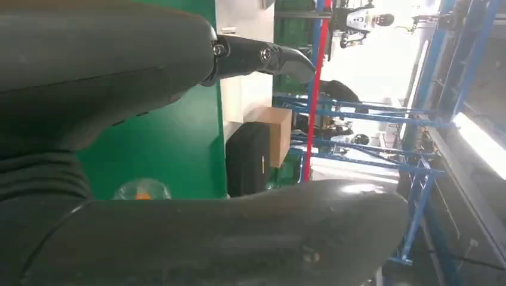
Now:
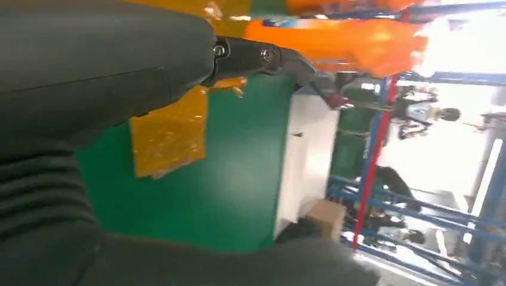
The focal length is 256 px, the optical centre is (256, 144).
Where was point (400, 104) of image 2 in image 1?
[339, 14]
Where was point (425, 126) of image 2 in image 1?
[364, 34]
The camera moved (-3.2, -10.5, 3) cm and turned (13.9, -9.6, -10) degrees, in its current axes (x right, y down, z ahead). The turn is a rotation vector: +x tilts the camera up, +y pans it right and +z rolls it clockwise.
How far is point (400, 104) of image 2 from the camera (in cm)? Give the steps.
Same point in image 1: (339, 14)
Lens distortion: small
With the camera's turn undone = (339, 14) rotated by (-13.9, 9.6, 10) degrees = (397, 97)
Parallax in y = 97 - 104 = -7 px, too small to triangulate
Depth: about 354.6 cm
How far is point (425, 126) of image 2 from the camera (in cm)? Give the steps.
Same point in image 1: (364, 34)
Lens distortion: small
With the camera's turn undone = (364, 34) rotated by (-13.9, 9.6, 10) degrees = (423, 119)
Parallax in y = 119 - 126 = -7 px, too small to triangulate
Depth: about 361.3 cm
